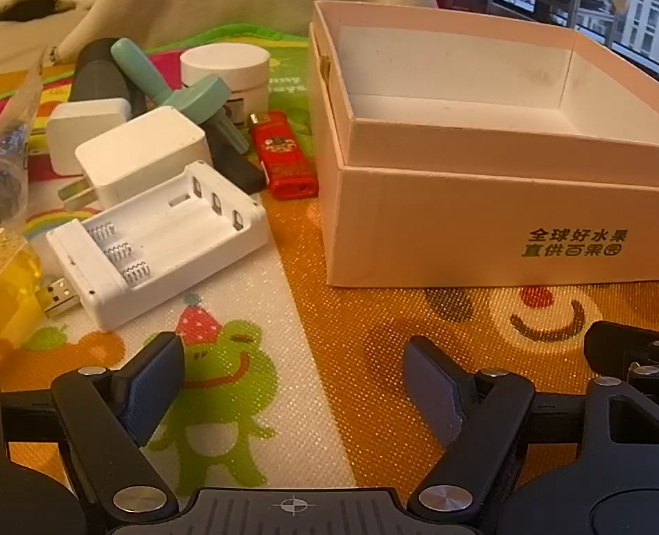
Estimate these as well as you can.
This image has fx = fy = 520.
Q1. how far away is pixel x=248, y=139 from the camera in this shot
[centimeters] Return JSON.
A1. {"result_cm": 27}

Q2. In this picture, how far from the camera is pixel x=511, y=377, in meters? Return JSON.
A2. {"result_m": 0.10}

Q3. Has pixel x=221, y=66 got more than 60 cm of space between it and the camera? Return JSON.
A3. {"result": false}

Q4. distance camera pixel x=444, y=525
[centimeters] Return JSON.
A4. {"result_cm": 6}

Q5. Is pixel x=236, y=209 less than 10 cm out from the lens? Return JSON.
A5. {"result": false}

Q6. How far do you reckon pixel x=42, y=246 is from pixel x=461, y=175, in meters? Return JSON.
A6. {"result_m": 0.17}

